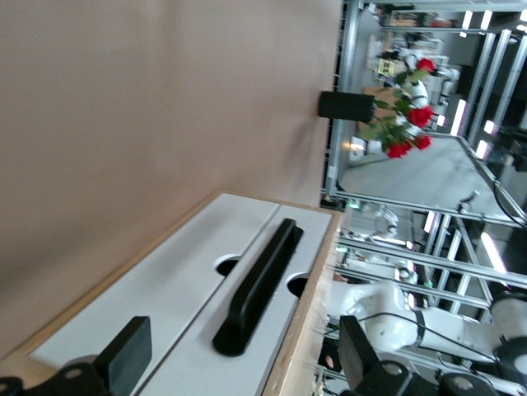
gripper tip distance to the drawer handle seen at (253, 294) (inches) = 4.7
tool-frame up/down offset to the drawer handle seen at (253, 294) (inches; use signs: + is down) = 1.2
